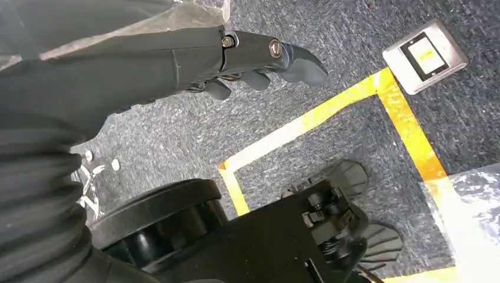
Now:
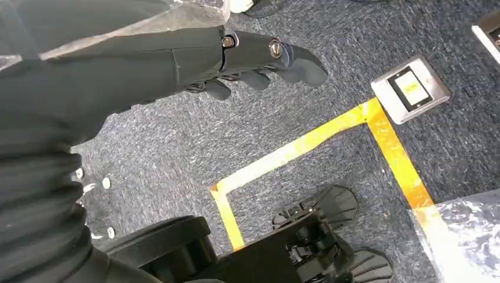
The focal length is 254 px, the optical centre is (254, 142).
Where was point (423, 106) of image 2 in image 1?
[438, 74]
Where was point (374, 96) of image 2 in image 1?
[386, 66]
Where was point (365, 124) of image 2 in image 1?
[376, 95]
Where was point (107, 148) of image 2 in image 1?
[114, 130]
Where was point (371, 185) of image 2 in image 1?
[381, 158]
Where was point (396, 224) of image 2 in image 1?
[407, 197]
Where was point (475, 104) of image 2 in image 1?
[495, 69]
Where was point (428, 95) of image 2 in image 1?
[444, 63]
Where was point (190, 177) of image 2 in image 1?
[197, 156]
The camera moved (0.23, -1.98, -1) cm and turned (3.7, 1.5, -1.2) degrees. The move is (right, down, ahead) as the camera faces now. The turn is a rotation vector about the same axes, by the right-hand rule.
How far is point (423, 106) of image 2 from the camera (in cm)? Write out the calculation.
Same point in image 1: (438, 74)
Lens distortion: small
Corrected for the turn = (438, 74) rotated by (-3.7, -1.5, 1.2) degrees = (427, 96)
Disparity in y = 96 - 106 = -10 px
Pixels from centre = 96 - 142 = -46 px
Depth = (focal length * move down - pixels from centre * move ahead) / disparity = (254 * (-1.98) - (-46) * (-1)) / (-10) = (-502.92 - 46) / (-10) = -548.92 / (-10) = 54.9 cm
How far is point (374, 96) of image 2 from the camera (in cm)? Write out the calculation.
Same point in image 1: (386, 66)
Lens distortion: small
Corrected for the turn = (386, 66) rotated by (-3.7, -1.5, 1.2) degrees = (377, 87)
Disparity in y = 87 - 96 = -9 px, too small to triangulate
Depth ~ 59.8 cm
